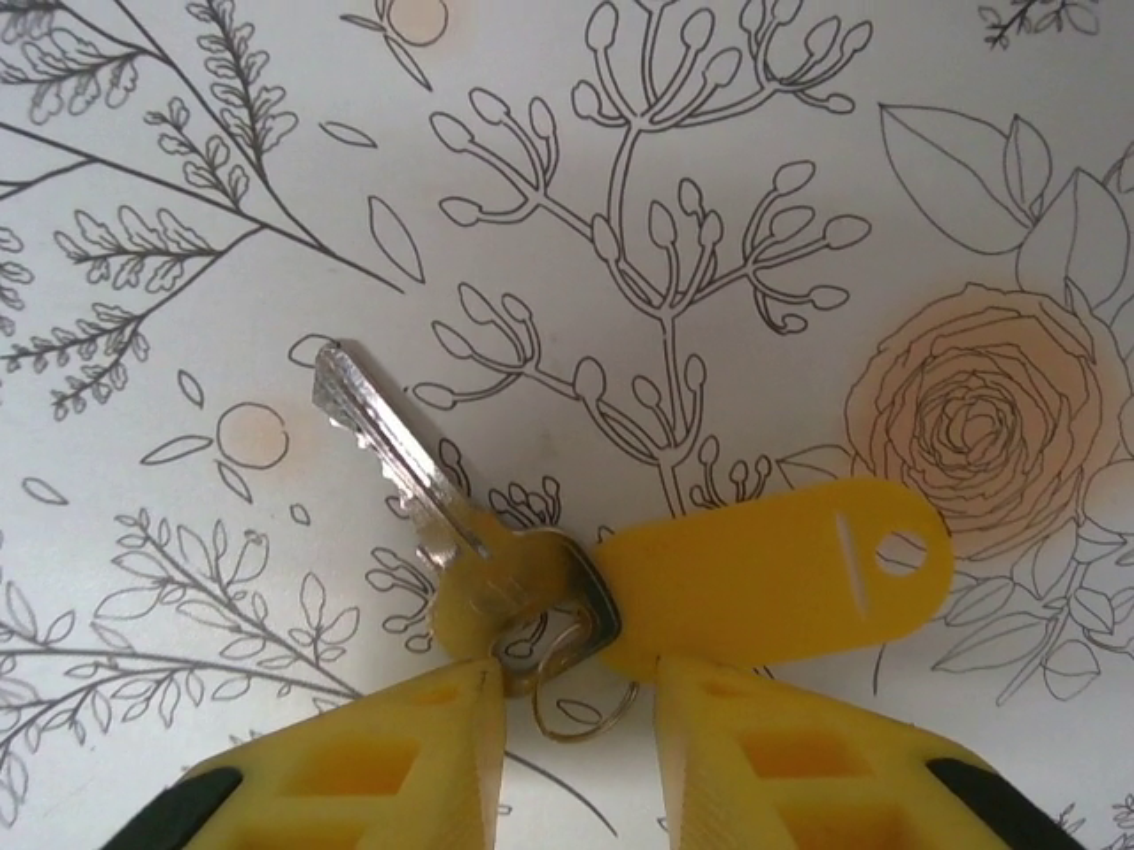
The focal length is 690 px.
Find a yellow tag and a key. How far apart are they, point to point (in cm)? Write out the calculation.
Yellow tag: pixel (773, 579), depth ≈ 9.6 cm
Key: pixel (502, 576), depth ≈ 9.3 cm
Gap in the image plane ≈ 3.7 cm
Depth gap = 9.6 − 9.3 = 0.3 cm
Straight-line distance = √(gap in the image plane² + depth gap²) = √(3.7² + 0.3²) = 3.7 cm
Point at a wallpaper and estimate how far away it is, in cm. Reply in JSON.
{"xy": [670, 257], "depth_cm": 8.7}
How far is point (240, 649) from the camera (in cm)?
9.4
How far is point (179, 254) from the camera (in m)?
0.08
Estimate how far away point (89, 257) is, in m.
0.08
